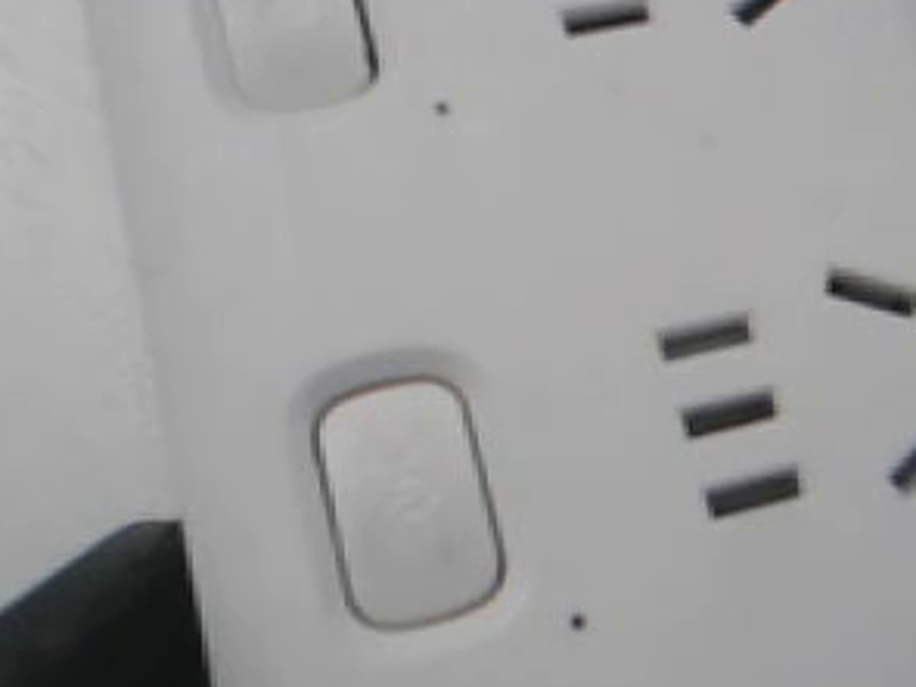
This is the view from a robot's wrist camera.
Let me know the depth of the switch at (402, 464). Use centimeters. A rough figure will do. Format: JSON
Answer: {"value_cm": 10}
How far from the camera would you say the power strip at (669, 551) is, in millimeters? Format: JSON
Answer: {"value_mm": 99}
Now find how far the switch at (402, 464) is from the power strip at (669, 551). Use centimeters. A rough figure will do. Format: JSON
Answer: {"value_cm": 2}
